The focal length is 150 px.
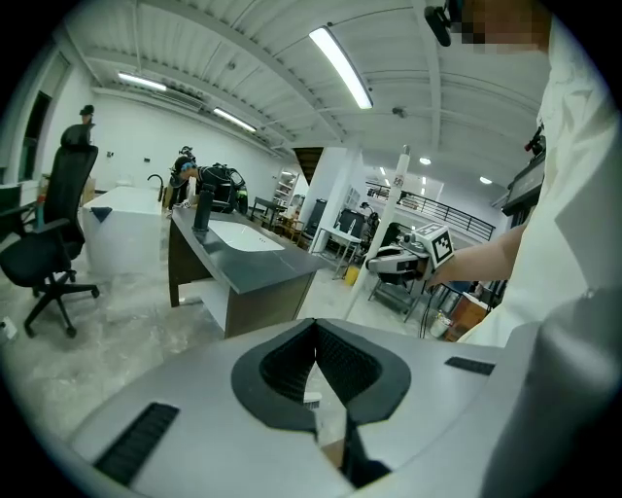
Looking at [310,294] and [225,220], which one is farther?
[310,294]

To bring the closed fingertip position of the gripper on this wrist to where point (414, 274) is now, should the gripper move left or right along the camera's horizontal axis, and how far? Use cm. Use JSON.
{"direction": "right", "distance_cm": 21.0}

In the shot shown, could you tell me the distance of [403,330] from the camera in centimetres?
161.9

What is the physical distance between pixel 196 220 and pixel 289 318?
24.97 inches

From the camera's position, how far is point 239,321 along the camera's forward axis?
0.40 metres

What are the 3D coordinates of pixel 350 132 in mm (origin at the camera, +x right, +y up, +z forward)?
(834, 2497, 2664)

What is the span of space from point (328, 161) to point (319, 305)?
331.7 centimetres

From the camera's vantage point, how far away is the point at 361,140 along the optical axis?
264.5 cm

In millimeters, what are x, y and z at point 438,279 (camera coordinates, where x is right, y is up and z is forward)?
(282, -71, 263)

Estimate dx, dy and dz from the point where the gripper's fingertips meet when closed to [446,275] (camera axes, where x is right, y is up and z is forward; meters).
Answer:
(0.287, -0.008, 0.143)

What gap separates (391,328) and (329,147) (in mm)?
3926

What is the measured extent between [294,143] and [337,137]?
152.7cm

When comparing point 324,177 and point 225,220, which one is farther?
point 324,177

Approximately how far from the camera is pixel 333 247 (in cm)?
317.8

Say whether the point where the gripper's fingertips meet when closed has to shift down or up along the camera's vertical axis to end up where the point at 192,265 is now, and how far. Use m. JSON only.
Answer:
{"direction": "down", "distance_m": 0.070}

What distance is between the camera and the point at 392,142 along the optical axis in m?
2.32

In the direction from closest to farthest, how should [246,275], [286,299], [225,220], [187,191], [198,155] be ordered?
[246,275]
[286,299]
[225,220]
[187,191]
[198,155]

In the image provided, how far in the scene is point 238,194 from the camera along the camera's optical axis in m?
1.68

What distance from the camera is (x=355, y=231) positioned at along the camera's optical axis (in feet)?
9.73

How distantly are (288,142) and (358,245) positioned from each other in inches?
143.76

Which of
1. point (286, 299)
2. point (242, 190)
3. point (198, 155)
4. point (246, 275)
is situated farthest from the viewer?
point (198, 155)

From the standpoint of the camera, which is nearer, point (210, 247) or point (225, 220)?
point (210, 247)

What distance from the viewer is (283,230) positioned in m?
3.54

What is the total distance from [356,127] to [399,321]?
11.744 ft

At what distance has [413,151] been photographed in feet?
6.96

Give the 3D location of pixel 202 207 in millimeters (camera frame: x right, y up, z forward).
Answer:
(-412, 151, 471)

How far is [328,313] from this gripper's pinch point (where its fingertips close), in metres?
1.59
